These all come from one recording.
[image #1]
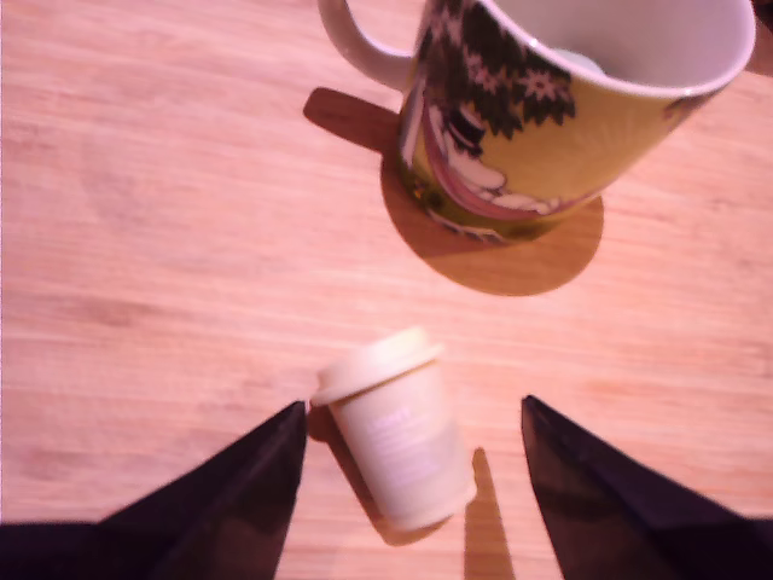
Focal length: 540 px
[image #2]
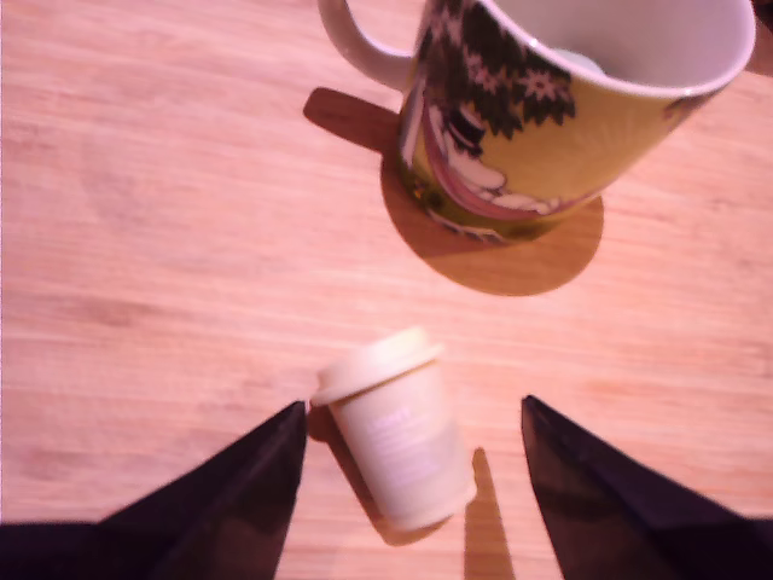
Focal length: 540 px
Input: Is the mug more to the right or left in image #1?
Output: right
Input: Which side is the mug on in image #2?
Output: right
